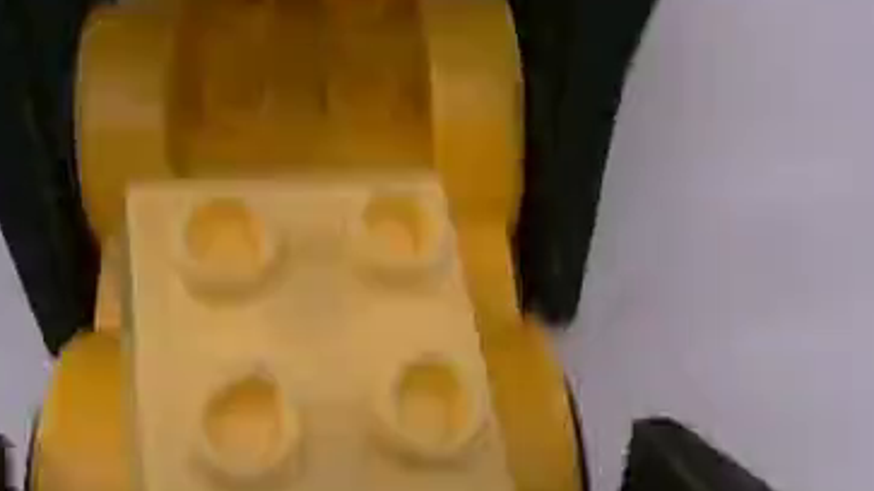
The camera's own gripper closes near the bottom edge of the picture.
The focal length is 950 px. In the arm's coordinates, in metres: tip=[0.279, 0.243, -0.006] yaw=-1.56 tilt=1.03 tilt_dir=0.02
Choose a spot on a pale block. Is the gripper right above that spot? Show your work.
Pale block: pixel (326, 386)
Going straight down, the gripper lands at: (322, 477)
Gap right in the picture: about 0.001 m
Gap up in the picture: about 0.004 m
Picture right, in the arm's axes = (cos(yaw), sin(yaw)) = (cos(-1.56), sin(-1.56)) = (0.011, -1.000)
Picture up, in the arm's axes = (-sin(yaw), cos(yaw)) = (1.000, 0.011)
Move = gap right * picture right + gap up * picture up = 0.001 * (0.011, -1.000) + 0.004 * (1.000, 0.011) = (0.004, -0.001) m
Target = tip + move = (0.279, 0.243) + (0.004, -0.001) = (0.283, 0.242) m
Length of the move = sqrt(0.004^2 + (-0.001)^2) = 0.004 m
Lined up (within 0.02 m)? 0.004 < 0.02, so yes
